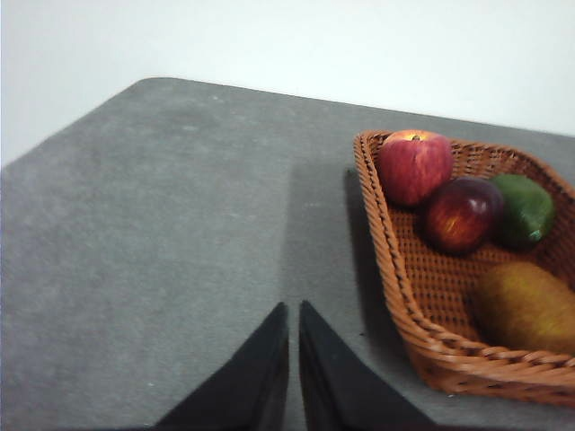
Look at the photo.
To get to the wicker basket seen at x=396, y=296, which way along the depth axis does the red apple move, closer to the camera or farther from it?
closer
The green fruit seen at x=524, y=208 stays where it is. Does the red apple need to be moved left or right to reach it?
right
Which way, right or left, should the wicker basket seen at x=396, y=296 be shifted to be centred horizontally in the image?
left
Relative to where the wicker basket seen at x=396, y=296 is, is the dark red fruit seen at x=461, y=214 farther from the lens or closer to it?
farther
